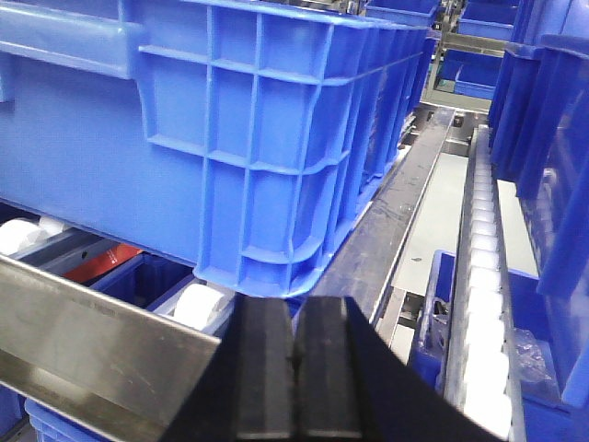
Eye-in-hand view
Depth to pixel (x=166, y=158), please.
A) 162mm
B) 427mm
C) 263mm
C
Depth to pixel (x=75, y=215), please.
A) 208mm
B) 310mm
B
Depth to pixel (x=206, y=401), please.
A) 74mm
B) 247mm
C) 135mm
A
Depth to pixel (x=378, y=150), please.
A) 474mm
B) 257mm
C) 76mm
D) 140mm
A
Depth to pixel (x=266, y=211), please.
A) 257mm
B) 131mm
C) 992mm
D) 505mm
A
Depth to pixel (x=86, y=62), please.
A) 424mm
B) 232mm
B
